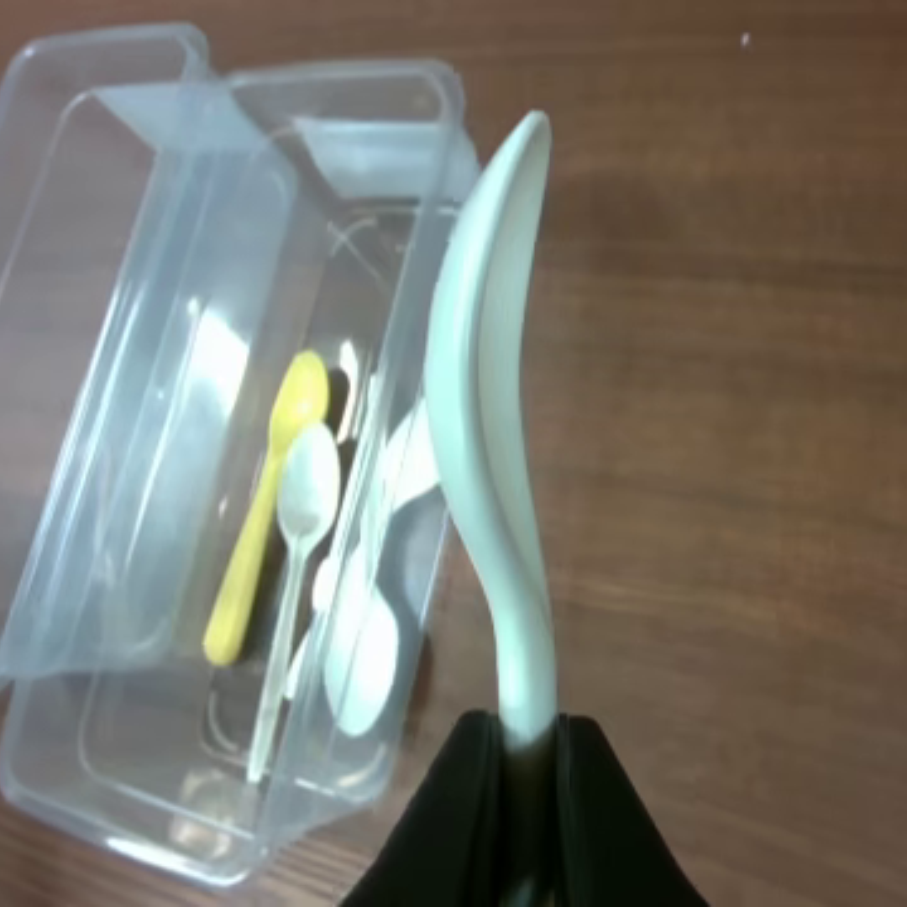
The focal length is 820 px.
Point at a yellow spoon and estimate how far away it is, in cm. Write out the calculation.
Pixel: (301, 399)
Endpoints: (209, 659), (318, 356)
Size in the image = √((318 − 209)² + (659 − 356)²) = 322 px
Actual size ≈ 15.8 cm
Depth = focal length × actual size / size in the image = 820 × 15.8 / 322 = 40.2 cm
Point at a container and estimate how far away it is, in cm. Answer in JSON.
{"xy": [200, 225], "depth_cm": 38.2}
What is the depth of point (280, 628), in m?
0.39
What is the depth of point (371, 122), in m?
0.37
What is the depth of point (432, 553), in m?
0.38
